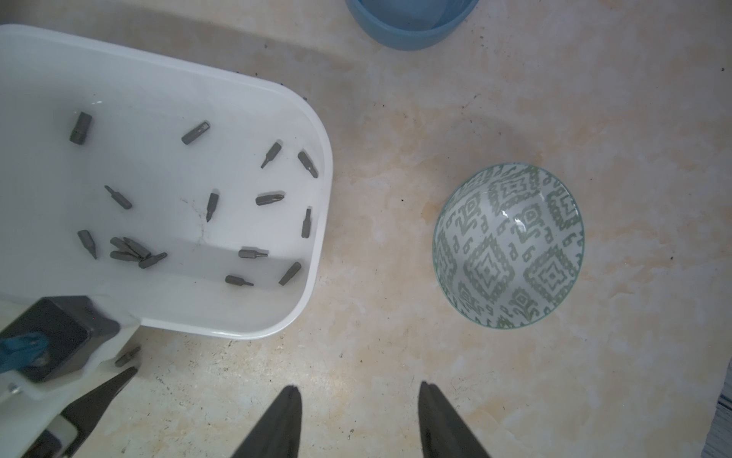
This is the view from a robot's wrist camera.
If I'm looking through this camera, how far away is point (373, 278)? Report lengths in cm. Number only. 24.9
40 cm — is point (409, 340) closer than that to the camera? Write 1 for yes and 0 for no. 1
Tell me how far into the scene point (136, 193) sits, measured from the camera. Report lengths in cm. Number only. 22.9
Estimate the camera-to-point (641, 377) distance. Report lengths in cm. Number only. 27.4
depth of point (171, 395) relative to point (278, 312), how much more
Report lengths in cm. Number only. 4.4
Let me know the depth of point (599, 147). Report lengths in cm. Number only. 25.1
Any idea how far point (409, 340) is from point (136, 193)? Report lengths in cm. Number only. 28.3
